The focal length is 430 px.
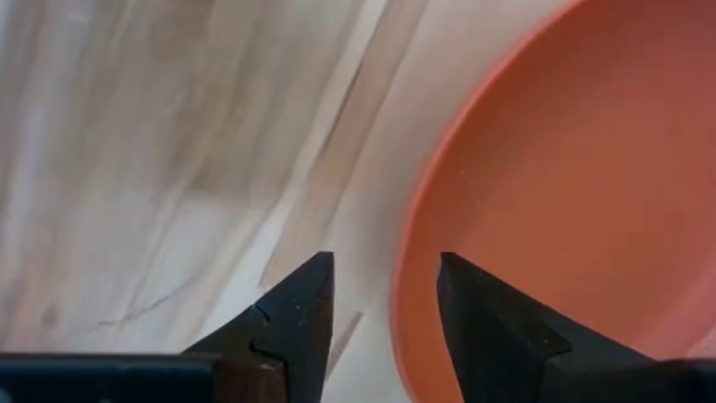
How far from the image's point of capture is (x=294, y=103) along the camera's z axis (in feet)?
0.435

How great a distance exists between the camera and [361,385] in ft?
0.607

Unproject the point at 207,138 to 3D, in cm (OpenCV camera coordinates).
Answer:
(-4.6, -1.9, 12.9)

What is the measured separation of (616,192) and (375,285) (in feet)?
0.356

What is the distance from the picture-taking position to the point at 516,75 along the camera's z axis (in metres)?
0.137

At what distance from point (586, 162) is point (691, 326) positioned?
4.59 inches

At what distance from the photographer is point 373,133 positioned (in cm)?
14.4

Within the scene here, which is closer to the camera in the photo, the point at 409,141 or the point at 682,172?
the point at 409,141

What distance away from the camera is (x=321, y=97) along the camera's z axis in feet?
0.442

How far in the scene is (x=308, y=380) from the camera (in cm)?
7.0

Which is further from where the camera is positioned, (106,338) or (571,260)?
(571,260)

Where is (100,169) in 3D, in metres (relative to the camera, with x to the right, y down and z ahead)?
(-0.076, -0.009, 0.123)

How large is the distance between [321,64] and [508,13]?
66mm

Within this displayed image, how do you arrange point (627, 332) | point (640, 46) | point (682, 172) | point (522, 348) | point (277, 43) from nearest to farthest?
point (522, 348) < point (277, 43) < point (640, 46) < point (682, 172) < point (627, 332)

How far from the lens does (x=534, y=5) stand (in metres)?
0.144

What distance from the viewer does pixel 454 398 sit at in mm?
169

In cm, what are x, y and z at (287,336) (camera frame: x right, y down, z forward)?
(-1.0, 2.0, 6.3)

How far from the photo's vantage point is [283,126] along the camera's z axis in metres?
0.134

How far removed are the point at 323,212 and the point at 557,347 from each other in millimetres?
99

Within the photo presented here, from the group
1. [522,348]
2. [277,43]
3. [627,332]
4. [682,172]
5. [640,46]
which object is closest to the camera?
[522,348]

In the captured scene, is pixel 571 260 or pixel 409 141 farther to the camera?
pixel 571 260

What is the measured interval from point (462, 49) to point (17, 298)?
0.163 m

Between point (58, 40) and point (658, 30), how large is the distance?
0.187m
